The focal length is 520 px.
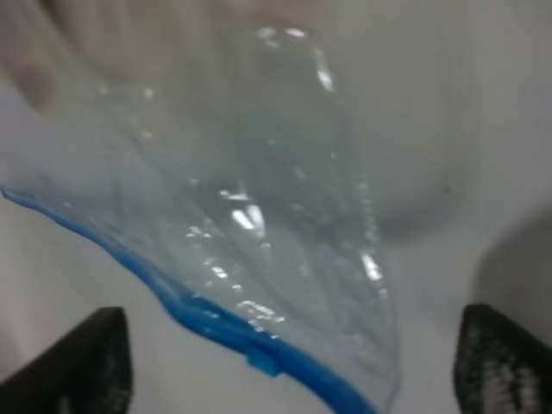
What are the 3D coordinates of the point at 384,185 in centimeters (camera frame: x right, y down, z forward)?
(2.8, -0.6, 14.0)

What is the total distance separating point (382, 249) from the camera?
0.485 ft

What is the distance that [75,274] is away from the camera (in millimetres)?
309

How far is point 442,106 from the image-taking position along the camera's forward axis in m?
0.122

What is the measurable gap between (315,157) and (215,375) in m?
0.131

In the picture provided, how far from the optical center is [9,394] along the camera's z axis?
81 millimetres

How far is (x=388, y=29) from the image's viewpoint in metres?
0.124

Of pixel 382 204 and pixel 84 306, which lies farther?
pixel 84 306

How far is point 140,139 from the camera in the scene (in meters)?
0.210

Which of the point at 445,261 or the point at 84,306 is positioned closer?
the point at 445,261

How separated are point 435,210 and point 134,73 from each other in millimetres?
124

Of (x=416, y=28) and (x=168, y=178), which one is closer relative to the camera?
(x=416, y=28)

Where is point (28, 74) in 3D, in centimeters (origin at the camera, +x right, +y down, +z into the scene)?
(-11.9, -6.4, 25.4)

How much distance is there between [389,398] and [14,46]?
0.750 feet

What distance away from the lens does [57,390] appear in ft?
0.285

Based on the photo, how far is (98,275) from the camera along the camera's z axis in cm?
28.7

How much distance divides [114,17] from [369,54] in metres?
0.108
